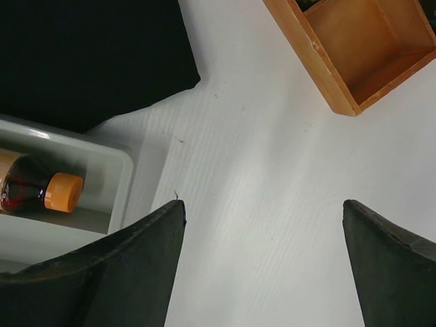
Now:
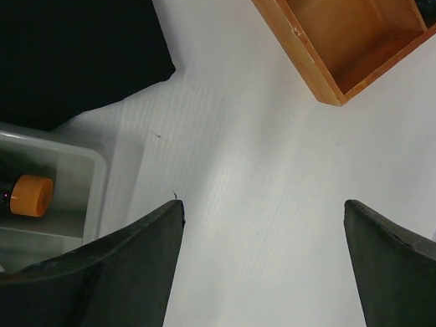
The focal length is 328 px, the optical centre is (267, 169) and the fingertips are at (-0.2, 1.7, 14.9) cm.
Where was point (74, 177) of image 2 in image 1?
[101, 177]
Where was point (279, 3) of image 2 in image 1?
[299, 19]
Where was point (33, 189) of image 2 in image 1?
[65, 186]
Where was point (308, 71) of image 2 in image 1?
[324, 83]
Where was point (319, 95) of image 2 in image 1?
[334, 106]
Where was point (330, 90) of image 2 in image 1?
[345, 101]
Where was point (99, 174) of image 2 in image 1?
[126, 175]
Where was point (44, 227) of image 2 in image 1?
[74, 223]
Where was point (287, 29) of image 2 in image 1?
[306, 43]
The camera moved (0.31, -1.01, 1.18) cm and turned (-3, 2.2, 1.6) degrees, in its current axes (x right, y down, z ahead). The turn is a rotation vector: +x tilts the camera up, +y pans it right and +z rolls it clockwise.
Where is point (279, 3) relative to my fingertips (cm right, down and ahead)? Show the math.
Same point in image 1: (299, 19)
Lens distortion: small
With the camera's turn undone = (299, 19) rotated by (3, -2.2, -1.6) degrees = (282, -3)
Shift in y = -3 − 3 = -6 px, too small to triangulate
Estimated depth ≈ 22.1 cm
Right of the camera = (x − centre x) × depth ÷ focal length = (279 − 267) × 22.1 ÷ 328 = 0.8 cm
Down from the camera = (y − centre y) × depth ÷ focal length = (3 − 169) × 22.1 ÷ 328 = -11.2 cm
From the fingertips = (right, down, depth) − fingertips = (0.8, -11.2, 22.1) − (-0.2, 1.7, 14.9) = (1.0, -12.9, 7.2) cm
Is that point where the fingertips would close? no
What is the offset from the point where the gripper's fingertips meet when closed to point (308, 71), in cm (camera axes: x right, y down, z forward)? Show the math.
Same point in image 1: (324, 83)
Lens distortion: small
With the camera's turn undone = (324, 83) rotated by (3, -2.2, -1.6) degrees = (309, 64)
Shift in y = 64 − 71 = -7 px, too small to triangulate
Estimated depth ≈ 26.1 cm
Right of the camera = (x − centre x) × depth ÷ focal length = (308 − 267) × 26.1 ÷ 328 = 3.3 cm
Down from the camera = (y − centre y) × depth ÷ focal length = (71 − 169) × 26.1 ÷ 328 = -7.8 cm
From the fingertips = (right, down, depth) − fingertips = (3.3, -7.8, 26.1) − (-0.2, 1.7, 14.9) = (3.5, -9.5, 11.2) cm
Is that point where the fingertips would close? no
